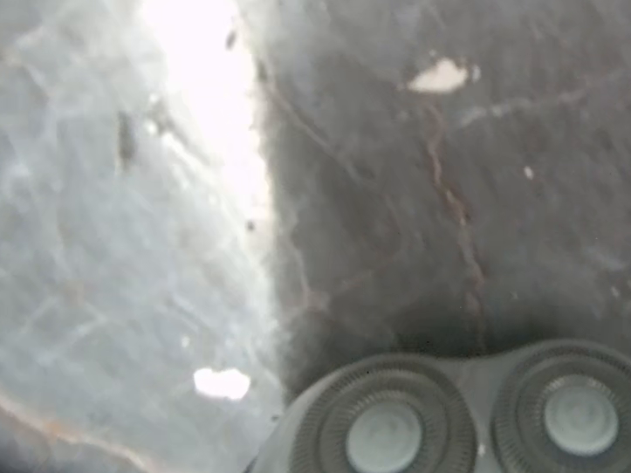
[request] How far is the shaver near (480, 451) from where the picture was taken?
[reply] I'd estimate 69 millimetres.
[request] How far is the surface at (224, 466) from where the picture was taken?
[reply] I'd estimate 115 millimetres.
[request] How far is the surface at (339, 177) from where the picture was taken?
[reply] I'd estimate 77 millimetres.
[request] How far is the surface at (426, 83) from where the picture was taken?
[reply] I'd estimate 68 millimetres.
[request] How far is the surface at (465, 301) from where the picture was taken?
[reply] I'd estimate 86 millimetres.
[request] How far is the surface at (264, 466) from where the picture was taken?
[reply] I'd estimate 82 millimetres.
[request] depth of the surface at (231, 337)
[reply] Depth: 97 millimetres.
